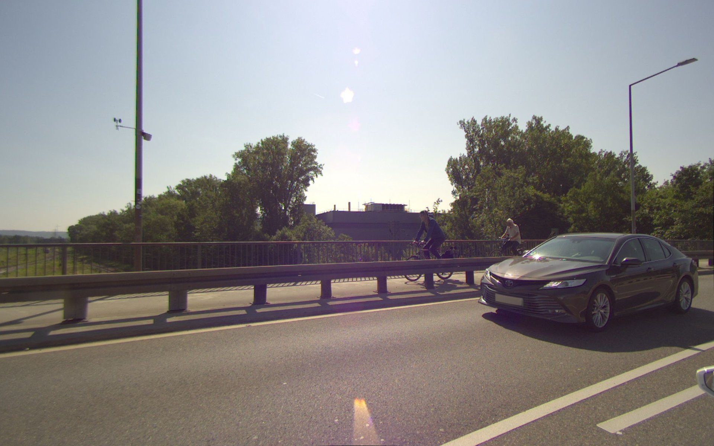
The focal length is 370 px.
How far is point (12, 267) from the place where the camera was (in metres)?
6.83

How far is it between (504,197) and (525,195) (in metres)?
8.28

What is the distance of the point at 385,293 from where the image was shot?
25.8 ft

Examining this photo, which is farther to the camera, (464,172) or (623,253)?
(464,172)

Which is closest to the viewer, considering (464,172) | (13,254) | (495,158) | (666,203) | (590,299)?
(590,299)

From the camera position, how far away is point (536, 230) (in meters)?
52.5

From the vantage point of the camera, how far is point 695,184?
3201 centimetres

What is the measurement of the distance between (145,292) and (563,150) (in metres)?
74.8

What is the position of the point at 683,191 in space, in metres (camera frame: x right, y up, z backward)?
(30.83, 3.09, -34.84)

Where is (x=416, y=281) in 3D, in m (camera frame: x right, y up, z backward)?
(1.49, -1.42, -9.62)

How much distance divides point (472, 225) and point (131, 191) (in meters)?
46.5

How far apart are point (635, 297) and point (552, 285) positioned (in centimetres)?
154

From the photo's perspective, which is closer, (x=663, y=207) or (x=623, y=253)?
(x=623, y=253)

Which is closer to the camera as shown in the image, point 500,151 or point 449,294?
point 449,294

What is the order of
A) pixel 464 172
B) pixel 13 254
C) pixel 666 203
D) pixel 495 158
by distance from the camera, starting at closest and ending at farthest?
pixel 13 254 < pixel 666 203 < pixel 495 158 < pixel 464 172

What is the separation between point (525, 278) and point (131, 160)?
844cm

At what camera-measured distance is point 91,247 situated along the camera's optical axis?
7494 millimetres

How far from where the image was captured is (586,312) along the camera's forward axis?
571cm

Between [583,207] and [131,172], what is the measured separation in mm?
54089

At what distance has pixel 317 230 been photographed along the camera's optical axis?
58501 millimetres

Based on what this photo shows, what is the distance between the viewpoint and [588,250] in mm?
8080

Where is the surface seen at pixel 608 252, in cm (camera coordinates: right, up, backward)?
(569, -59, -837)

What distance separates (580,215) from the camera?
4720cm
